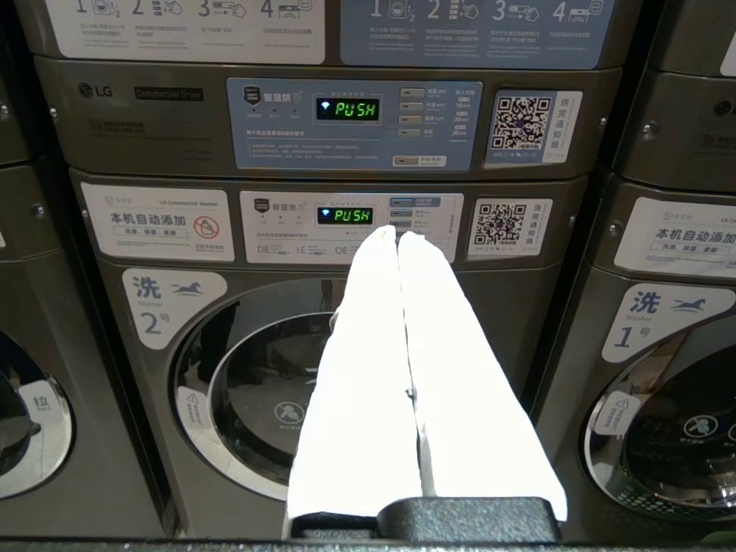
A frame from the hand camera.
deeper object, pixel <110, 493> vs pixel <620, 419>: pixel <110, 493>
point-to-point distance pixel <524, 274>–pixel <110, 493>: 36.2 inches
camera range to pixel <524, 274>: 28.5 inches
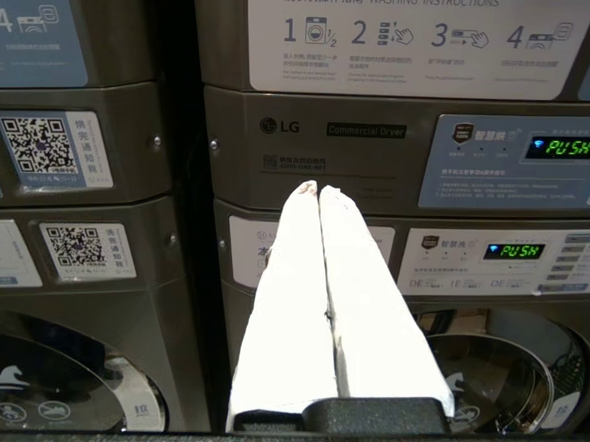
deeper object, pixel <169, 220> vs pixel <182, 361>: pixel <182, 361>
point-to-point distance pixel <405, 42>–pixel <169, 220>: 12.8 inches
camera range to pixel <519, 362>: 25.4 inches
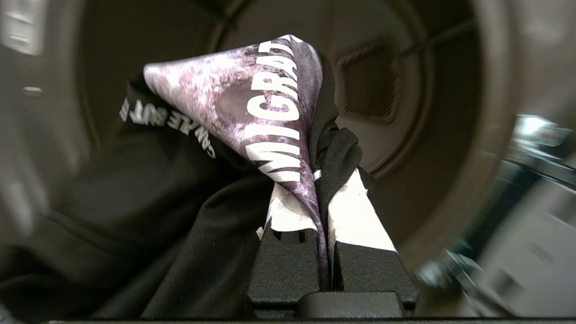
deeper object, pixel <33, 25> vs pixel <543, 222>: pixel <33, 25>
point-to-point distance pixel <543, 222>–pixel <536, 272>: 1.5 inches
camera range to pixel <546, 248>: 8.1 inches
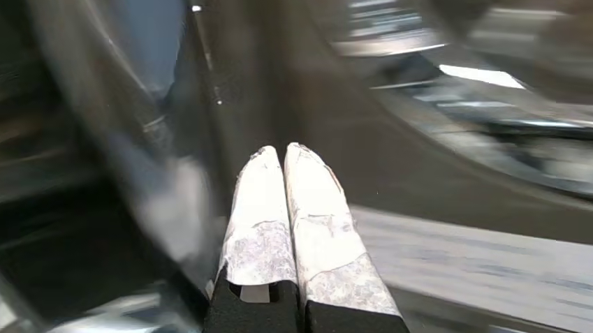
point-to-point distance pixel <354, 193>–pixel <397, 243>: 2.7 inches
camera range to pixel <481, 17>: 13.5 inches
